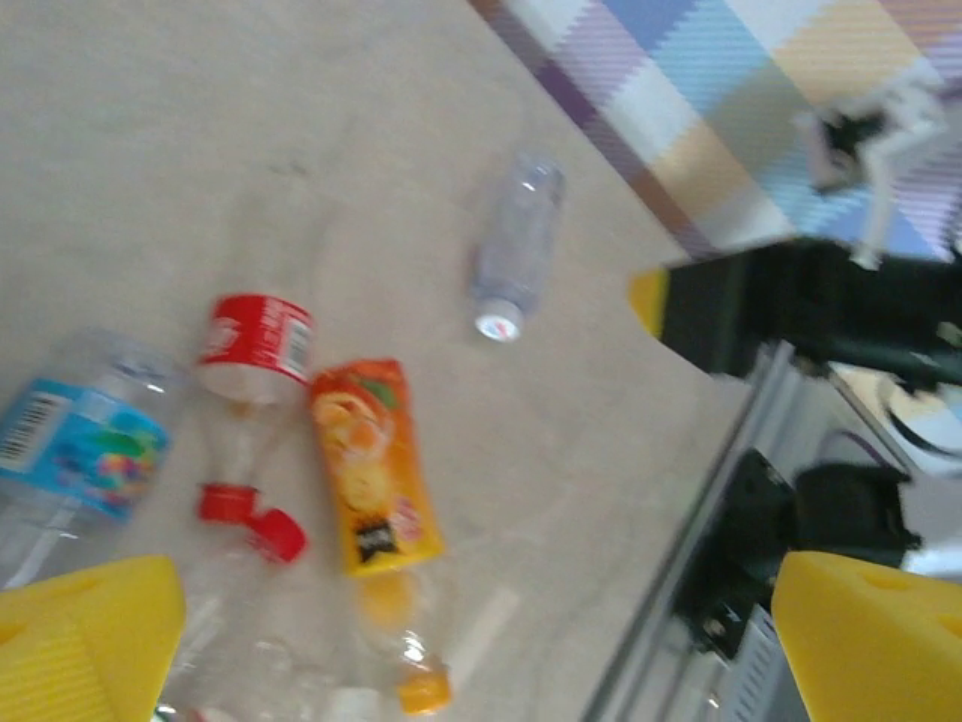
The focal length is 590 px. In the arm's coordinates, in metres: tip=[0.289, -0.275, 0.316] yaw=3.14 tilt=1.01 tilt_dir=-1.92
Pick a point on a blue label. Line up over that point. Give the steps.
Blue label: pixel (75, 442)
Going straight down, the gripper lands at: (228, 639)
Error right in the image ≈ -0.088 m
Error up in the image ≈ 0.078 m
Image right, in the arm's axes = (cos(yaw), sin(yaw)) = (cos(3.14), sin(3.14)) = (-1.000, 0.002)
Image up, in the arm's axes = (-sin(yaw), cos(yaw)) = (-0.002, -1.000)
Move = error right * image right + error up * image up = -0.088 * (-1.000, 0.002) + 0.078 * (-0.002, -1.000) = (0.088, -0.078) m
New position = tip + move = (0.289, -0.275) + (0.088, -0.078) = (0.377, -0.353) m
Distance to move = sqrt(0.088^2 + (-0.078)^2) = 0.118 m
Lined up already (within 0.02 m)? 0.118 >= 0.02, so no
